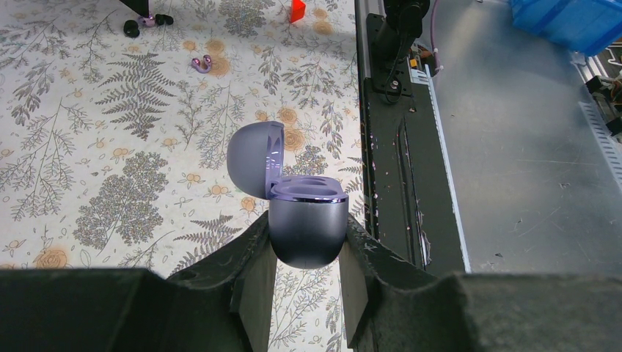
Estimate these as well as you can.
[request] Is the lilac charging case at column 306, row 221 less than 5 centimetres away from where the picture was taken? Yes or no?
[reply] no
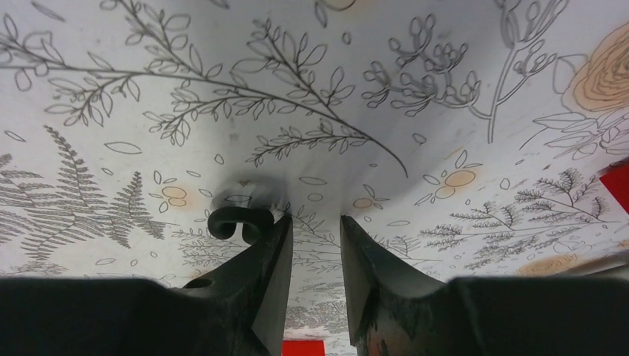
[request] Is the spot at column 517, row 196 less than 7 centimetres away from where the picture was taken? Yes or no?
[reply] no
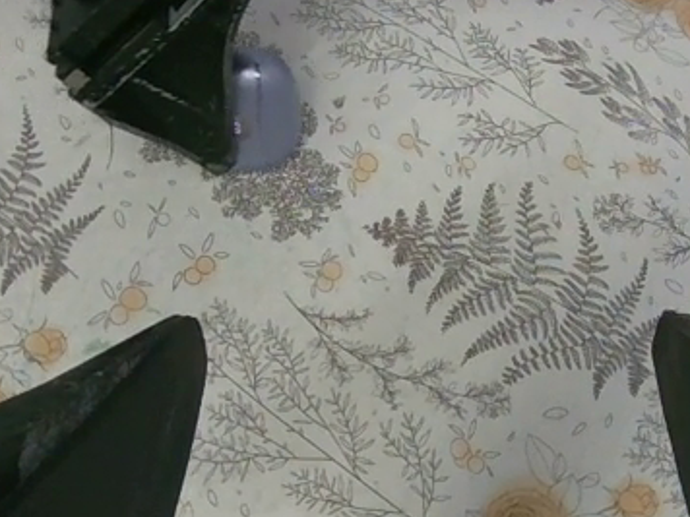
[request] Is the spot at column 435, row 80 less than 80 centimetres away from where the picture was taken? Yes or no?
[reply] yes
